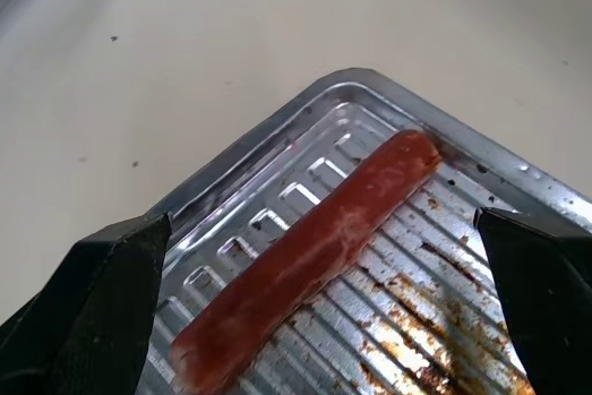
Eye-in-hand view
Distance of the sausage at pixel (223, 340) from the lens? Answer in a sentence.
It's about 113 mm away.

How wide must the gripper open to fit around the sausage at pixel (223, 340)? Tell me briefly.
Around 18 mm across.

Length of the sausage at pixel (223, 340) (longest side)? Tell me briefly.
Roughly 99 mm at its longest.

